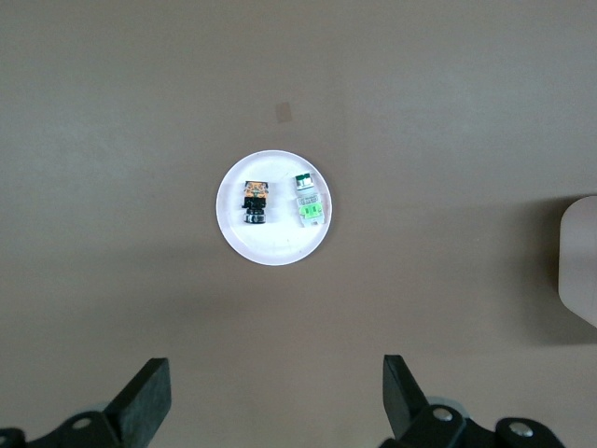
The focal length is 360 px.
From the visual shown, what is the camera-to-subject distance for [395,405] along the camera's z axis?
0.131 metres

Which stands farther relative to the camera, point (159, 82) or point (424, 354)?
point (424, 354)

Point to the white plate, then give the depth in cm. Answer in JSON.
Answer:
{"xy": [276, 254], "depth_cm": 60.4}

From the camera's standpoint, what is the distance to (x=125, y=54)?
560mm

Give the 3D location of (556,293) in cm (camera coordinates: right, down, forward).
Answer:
(43.3, 11.1, 60.8)

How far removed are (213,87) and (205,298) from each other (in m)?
0.347

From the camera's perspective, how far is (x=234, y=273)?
0.613 meters

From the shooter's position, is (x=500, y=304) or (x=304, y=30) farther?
(x=500, y=304)

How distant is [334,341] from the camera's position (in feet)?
2.060

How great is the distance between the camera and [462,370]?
2.073 ft

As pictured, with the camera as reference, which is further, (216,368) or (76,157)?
(216,368)

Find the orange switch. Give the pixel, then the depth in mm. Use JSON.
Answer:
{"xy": [255, 202], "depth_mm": 571}

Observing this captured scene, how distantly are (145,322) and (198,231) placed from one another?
190 millimetres

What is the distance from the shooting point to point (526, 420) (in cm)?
9.8

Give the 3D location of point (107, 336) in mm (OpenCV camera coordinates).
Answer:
(-342, 191, 634)

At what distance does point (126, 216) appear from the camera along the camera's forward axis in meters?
0.600

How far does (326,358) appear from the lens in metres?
0.633

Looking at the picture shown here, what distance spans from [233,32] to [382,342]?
0.561 meters

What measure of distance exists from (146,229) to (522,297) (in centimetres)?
64.6
